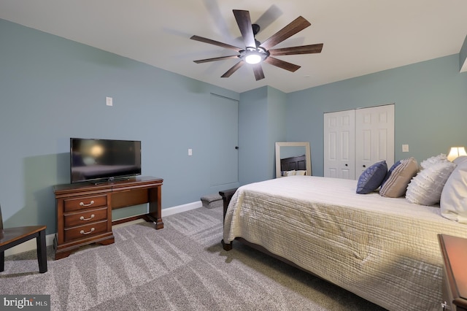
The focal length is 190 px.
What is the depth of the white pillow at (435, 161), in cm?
170.8
